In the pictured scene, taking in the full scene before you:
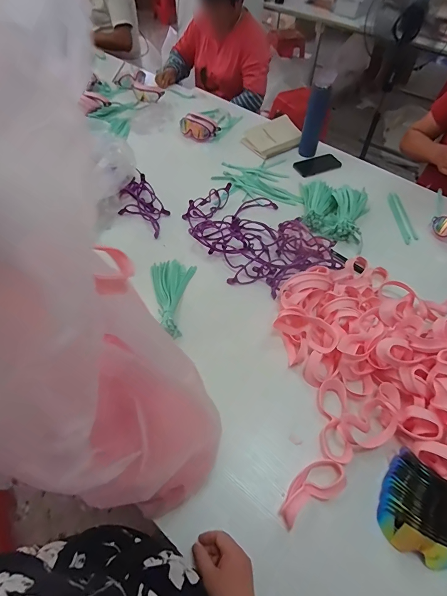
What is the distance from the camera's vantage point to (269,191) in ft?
3.469

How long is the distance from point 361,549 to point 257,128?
126.8 centimetres

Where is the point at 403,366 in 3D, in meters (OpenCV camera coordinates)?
(0.354, 0.134, 0.641)

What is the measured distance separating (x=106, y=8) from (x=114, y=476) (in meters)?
2.370

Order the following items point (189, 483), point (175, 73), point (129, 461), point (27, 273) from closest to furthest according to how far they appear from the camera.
point (129, 461) < point (27, 273) < point (189, 483) < point (175, 73)

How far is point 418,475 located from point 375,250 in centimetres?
58.6

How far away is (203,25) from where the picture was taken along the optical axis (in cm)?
147.9

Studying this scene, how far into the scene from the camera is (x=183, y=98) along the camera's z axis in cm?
141.1

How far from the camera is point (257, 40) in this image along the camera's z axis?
4.531 ft

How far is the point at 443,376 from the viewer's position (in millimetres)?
598

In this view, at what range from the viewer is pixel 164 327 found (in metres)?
0.729

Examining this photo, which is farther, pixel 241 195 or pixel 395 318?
pixel 241 195

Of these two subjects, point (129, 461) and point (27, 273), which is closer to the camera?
point (129, 461)

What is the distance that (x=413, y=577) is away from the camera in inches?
20.26

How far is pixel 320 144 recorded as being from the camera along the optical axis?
1173 millimetres

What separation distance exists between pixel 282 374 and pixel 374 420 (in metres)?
0.198

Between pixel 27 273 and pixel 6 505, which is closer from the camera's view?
pixel 27 273

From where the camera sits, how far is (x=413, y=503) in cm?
56.0

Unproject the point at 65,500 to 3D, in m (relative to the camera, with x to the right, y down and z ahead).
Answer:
(-0.587, 0.755, 1.215)

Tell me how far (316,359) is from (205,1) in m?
1.543

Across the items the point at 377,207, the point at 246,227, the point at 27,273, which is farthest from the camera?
the point at 377,207

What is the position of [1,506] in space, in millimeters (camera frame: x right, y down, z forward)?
(-777, 732, 1145)

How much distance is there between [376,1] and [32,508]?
2974mm
